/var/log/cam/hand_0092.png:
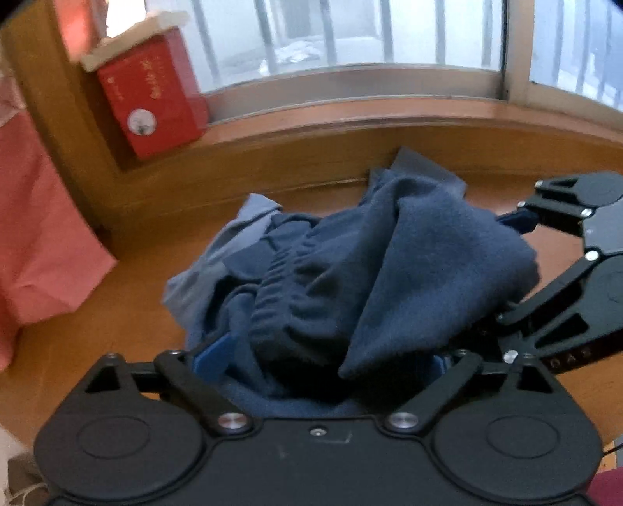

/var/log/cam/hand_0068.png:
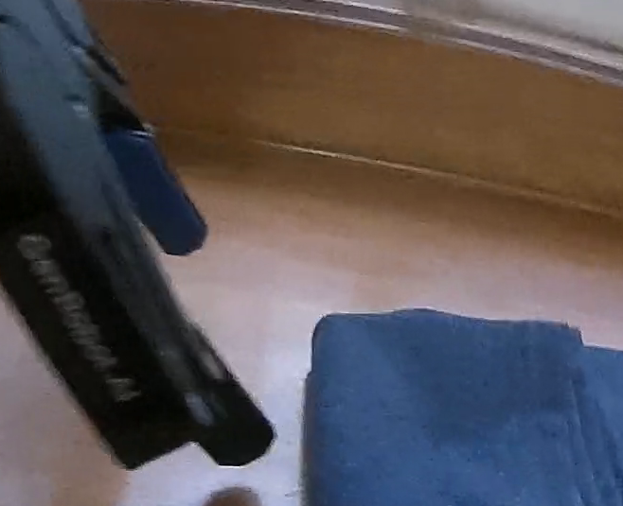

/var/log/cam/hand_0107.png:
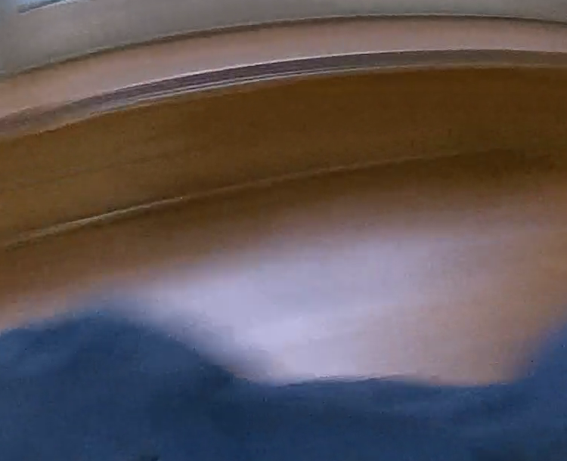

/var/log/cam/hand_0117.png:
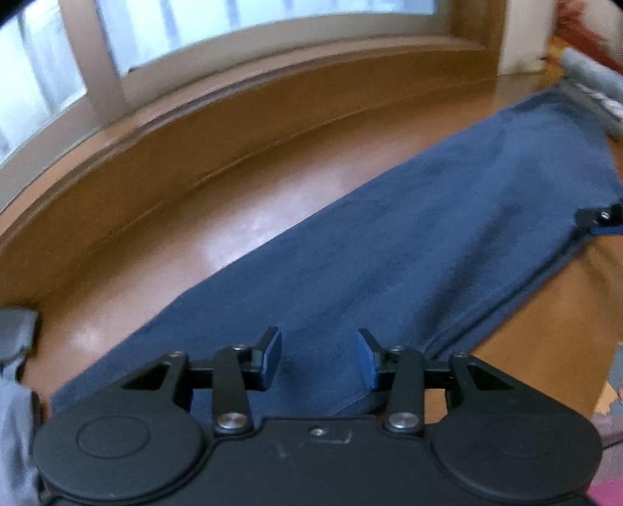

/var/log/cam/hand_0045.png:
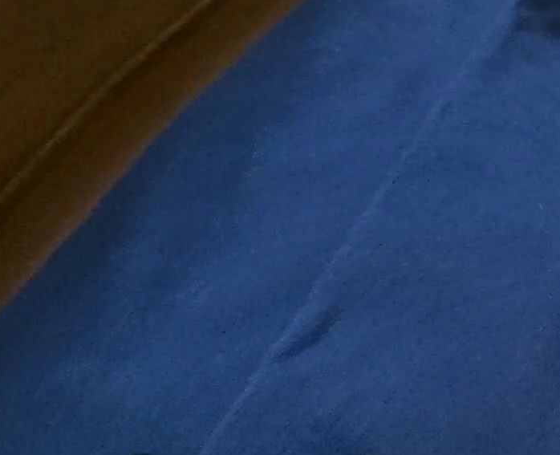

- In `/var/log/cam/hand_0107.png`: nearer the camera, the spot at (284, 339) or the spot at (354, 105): the spot at (284, 339)
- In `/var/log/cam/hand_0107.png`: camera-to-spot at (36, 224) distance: 34 centimetres
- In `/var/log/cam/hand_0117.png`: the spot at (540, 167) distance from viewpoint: 30 centimetres
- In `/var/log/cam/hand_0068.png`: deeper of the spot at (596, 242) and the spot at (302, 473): the spot at (596, 242)
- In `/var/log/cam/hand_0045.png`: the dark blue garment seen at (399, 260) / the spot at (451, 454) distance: 6 centimetres
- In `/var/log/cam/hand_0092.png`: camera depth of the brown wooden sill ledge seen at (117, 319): 26 centimetres
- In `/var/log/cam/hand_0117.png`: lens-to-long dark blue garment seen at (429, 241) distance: 24 centimetres
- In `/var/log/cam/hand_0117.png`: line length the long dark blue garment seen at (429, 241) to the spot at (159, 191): 29 centimetres
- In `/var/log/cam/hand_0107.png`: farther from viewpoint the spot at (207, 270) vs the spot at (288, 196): the spot at (288, 196)
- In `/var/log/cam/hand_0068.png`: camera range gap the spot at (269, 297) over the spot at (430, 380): 10 centimetres
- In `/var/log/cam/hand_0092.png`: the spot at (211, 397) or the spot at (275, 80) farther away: the spot at (275, 80)
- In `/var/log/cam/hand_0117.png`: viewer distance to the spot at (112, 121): 25 centimetres
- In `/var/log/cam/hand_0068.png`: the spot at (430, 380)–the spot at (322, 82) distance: 27 centimetres
